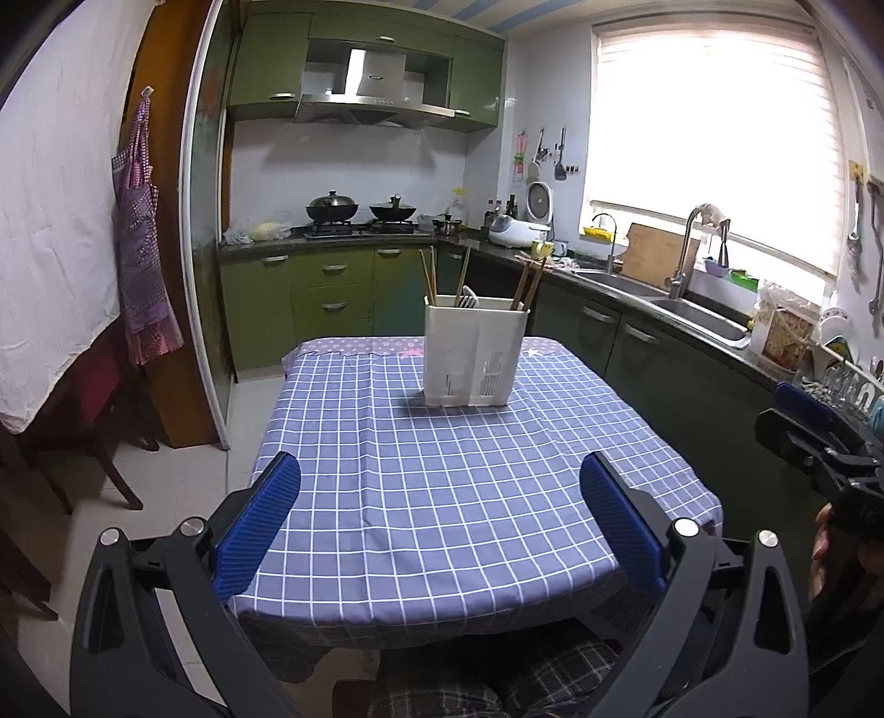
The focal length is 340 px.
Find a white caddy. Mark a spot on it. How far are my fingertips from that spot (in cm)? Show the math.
Where the fingertips would meet: at (438, 450), depth ≈ 13.1 cm
White caddy: at (475, 354), depth ≈ 47.9 cm
Forward = object depth - fingertip depth = 47.9 - 13.1 = 34.8 cm
Right of the fingertips ≈ 5.3 cm
Down from the fingertips ≈ -4.6 cm
Distance = √(forward² + right² + down²) = √(34.8² + 5.3² + (-4.6)²) = 35.5 cm
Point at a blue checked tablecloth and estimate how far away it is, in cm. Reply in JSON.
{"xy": [470, 497], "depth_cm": 35.7}
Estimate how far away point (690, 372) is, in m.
0.76
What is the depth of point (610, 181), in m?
1.45
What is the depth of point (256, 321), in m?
1.69
